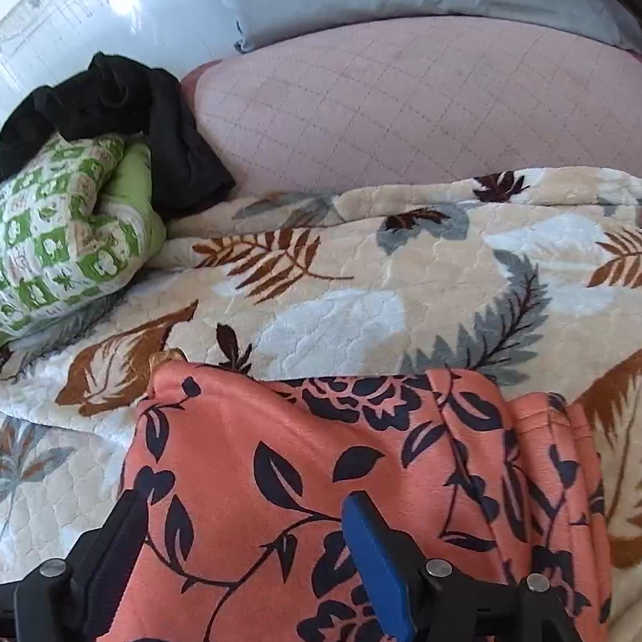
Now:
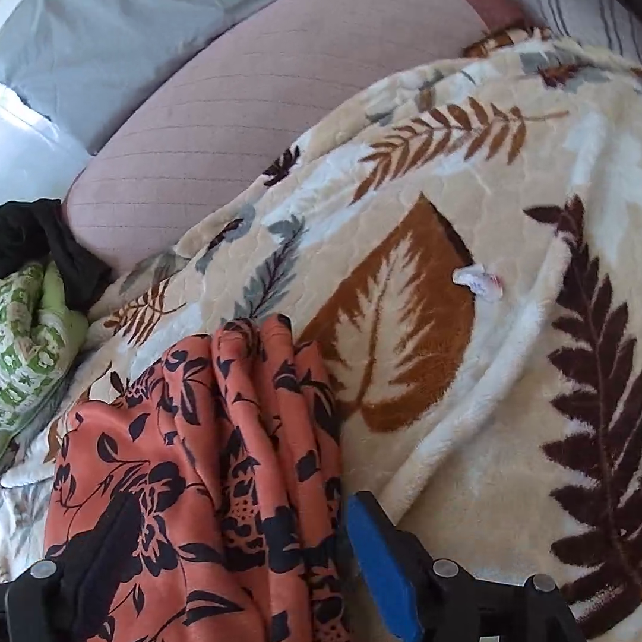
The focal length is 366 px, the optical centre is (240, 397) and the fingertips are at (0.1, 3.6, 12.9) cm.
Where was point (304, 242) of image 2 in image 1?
[553, 304]
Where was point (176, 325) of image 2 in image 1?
[358, 309]
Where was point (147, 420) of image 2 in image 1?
[380, 465]
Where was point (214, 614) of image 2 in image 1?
out of view
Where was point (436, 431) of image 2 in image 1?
out of view
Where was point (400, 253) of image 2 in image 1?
out of view
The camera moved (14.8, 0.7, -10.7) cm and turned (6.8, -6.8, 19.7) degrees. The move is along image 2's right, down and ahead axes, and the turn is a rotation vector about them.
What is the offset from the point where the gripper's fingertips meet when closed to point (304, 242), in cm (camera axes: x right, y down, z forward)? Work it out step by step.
Match in image 1: (553, 304)
Lens distortion: too large to triangulate
Depth by eye: about 26.9 cm
Right of the camera: about 5.0 cm
Down from the camera: about -12.3 cm
From the fingertips = (right, down, depth) - fingertips = (5.0, -12.3, 26.9) - (0.1, 3.6, 12.9) = (4.9, -15.9, 14.0) cm
If I closed now, would that point be between the fingertips? no
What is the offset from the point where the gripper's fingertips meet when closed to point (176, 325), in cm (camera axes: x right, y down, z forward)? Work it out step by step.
Match in image 1: (358, 309)
Lens distortion: small
Without the rotation = (358, 309) rotated by (-6.8, 6.8, -19.7) degrees = (373, 308)
Disparity in x = 373 - 176 = 197 px
Pixels from centre = 373 - 240 = 133 px
Depth = (focal length * move right - pixels from centre * move ahead) / disparity = (366 * 14.8 - 133 * (-10.7)) / 197 = (5416.8 - (-1423.1)) / 197 = 6839.9 / 197 = 34.7 cm
Right of the camera: about -6.3 cm
Down from the camera: about -7.0 cm
From the fingertips = (right, down, depth) - fingertips = (-6.3, -7.0, 34.7) - (0.1, 3.6, 12.9) = (-6.4, -10.6, 21.8) cm
If I closed now, would that point be between the fingertips? no
